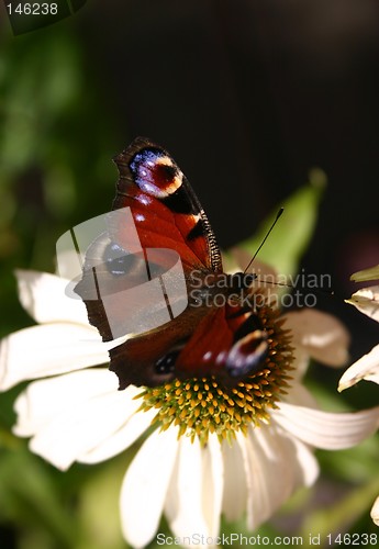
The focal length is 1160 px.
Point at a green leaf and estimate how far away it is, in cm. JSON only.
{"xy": [290, 227], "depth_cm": 27.7}
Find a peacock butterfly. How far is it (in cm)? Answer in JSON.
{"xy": [207, 282], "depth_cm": 24.3}
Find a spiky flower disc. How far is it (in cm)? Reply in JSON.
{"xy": [222, 400], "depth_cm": 24.9}
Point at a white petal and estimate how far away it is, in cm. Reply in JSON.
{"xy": [73, 414], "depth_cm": 25.0}
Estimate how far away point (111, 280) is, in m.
0.236
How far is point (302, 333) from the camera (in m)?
0.256
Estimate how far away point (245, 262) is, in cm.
25.6
